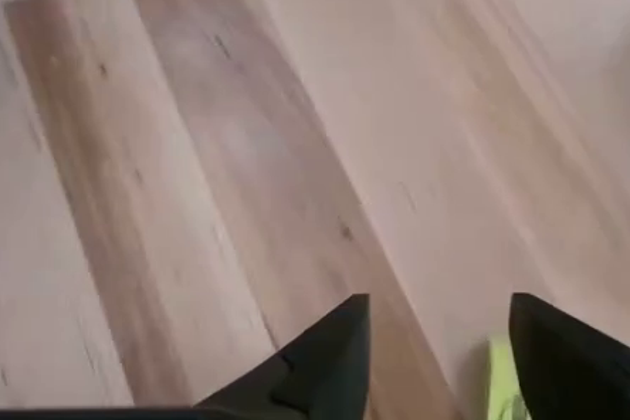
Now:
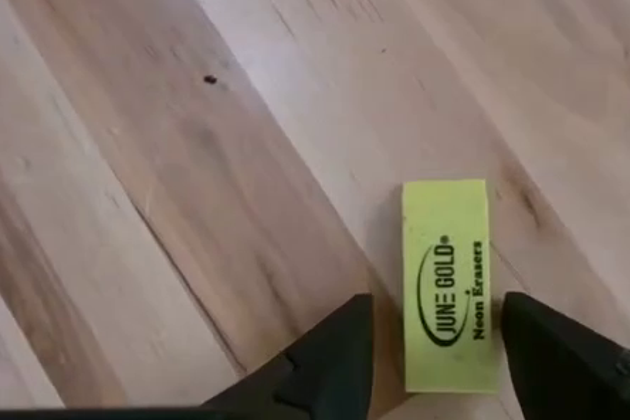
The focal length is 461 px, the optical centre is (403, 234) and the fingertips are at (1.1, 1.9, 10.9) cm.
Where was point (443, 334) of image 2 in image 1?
out of view
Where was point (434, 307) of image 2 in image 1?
out of view
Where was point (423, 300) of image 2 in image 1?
out of view
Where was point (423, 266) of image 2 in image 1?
[503, 414]
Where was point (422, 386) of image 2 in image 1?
out of view
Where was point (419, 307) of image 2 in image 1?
out of view
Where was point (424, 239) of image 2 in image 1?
[505, 392]
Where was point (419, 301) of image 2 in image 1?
out of view
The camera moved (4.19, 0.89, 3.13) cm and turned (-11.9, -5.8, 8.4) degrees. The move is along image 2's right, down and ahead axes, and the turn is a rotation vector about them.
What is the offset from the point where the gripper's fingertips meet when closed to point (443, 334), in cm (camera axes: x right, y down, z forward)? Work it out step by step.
Same point in image 1: out of view, so can't triangulate
Estimated depth ≈ 10.0 cm
Right of the camera = (x - centre x) × depth / focal length = (443 - 403) × 10.0 / 461 = 0.9 cm
Down from the camera = (y - centre y) × depth / focal length = (334 - 234) × 10.0 / 461 = 2.2 cm
From the fingertips = (right, down, depth) - fingertips = (0.9, 2.2, 10.0) - (1.1, 1.9, 10.9) = (-0.2, 0.3, -0.9) cm
Between the fingers? yes
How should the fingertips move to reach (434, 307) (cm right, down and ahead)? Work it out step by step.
Same point in image 1: out of view, so can't triangulate
Estimated depth ≈ 10.0 cm
Right of the camera = (x - centre x) × depth / focal length = (434 - 403) × 10.0 / 461 = 0.7 cm
Down from the camera = (y - centre y) × depth / focal length = (307 - 234) × 10.0 / 461 = 1.6 cm
From the fingertips = (right, down, depth) - fingertips = (0.7, 1.6, 10.0) - (1.1, 1.9, 10.9) = (-0.4, -0.3, -0.9) cm
Between the fingers? yes
